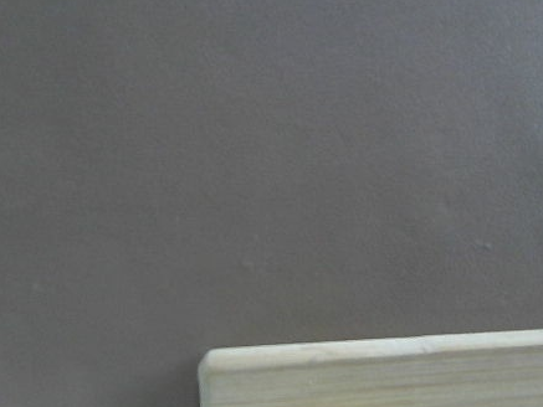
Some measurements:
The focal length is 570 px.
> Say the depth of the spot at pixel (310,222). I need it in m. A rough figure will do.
0.19 metres
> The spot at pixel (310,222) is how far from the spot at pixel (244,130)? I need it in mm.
37 millimetres
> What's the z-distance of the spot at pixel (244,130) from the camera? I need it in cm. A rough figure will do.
19 centimetres
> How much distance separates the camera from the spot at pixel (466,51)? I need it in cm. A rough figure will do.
19 centimetres
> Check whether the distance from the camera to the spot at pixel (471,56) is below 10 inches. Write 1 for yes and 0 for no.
1
